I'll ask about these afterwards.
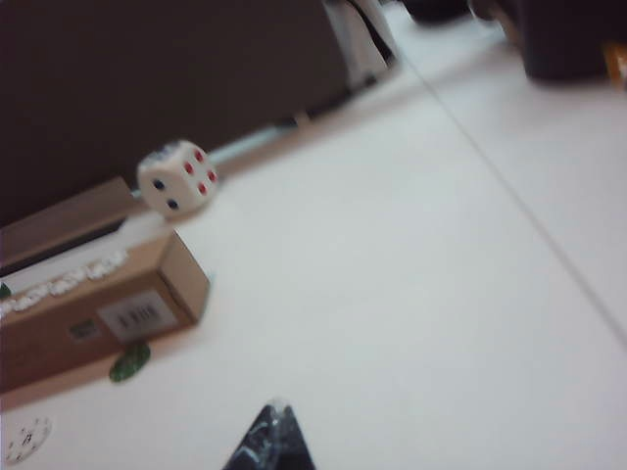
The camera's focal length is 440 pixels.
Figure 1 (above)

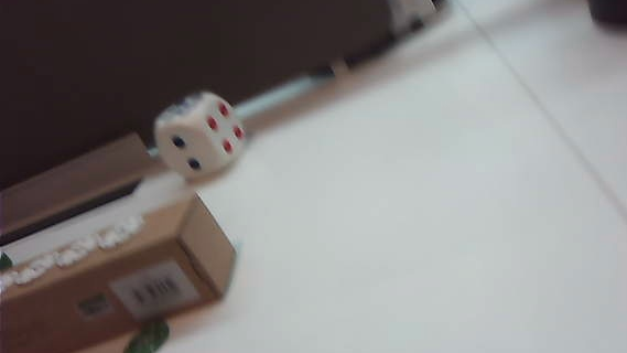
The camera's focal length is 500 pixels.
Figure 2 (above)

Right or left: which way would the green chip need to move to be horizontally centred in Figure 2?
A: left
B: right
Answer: B
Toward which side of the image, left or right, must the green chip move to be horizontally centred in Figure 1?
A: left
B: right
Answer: B
